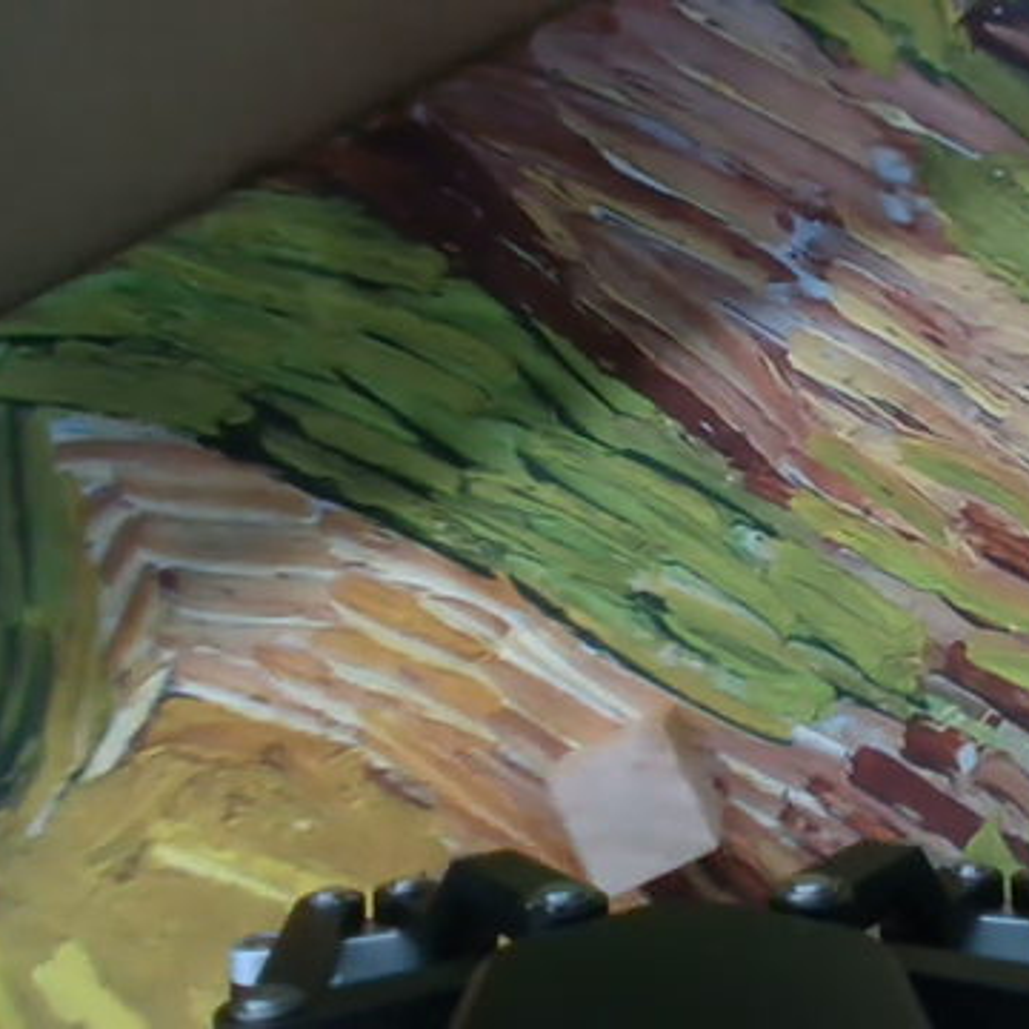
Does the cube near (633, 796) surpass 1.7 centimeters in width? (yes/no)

yes

